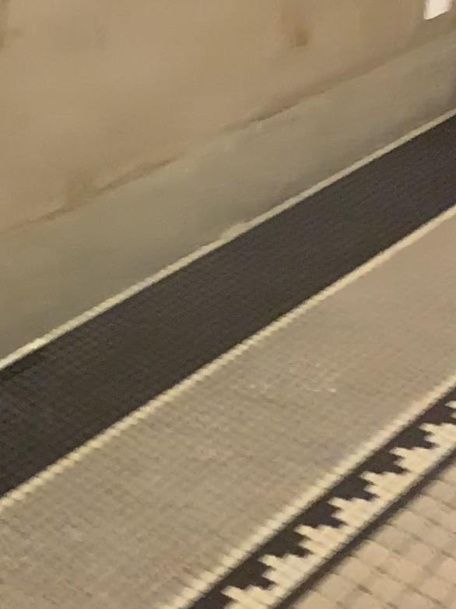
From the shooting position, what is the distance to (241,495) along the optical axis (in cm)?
174

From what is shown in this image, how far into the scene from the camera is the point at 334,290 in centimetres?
224

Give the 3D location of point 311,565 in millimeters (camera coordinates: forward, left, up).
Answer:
(1634, -109, -342)

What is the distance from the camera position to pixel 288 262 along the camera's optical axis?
232 cm

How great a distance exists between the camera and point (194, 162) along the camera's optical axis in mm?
2278

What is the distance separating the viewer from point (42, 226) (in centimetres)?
199

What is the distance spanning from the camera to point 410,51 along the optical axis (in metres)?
2.77

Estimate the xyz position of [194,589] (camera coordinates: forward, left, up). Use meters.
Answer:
(1.58, 0.04, -0.36)

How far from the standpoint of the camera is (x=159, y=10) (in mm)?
2035

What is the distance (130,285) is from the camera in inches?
88.1

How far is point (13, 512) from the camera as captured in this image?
169cm
